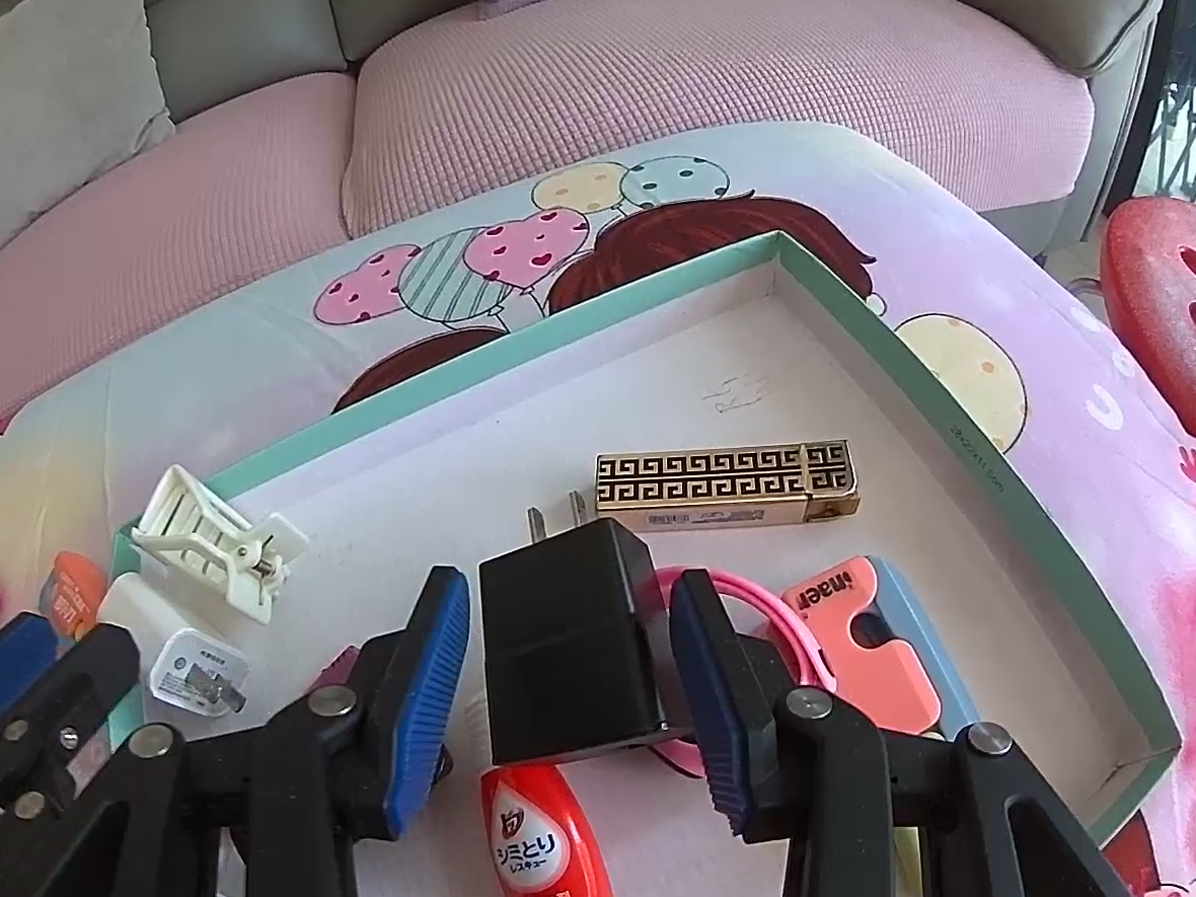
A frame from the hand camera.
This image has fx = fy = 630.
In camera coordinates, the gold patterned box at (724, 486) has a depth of 18.3 centimetres.
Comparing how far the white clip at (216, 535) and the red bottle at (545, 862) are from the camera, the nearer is the red bottle.
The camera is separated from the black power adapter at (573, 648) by 12.4 centimetres.
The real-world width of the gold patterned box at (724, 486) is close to 2.4 centimetres.
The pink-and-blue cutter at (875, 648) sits 13.9 centimetres from the camera.
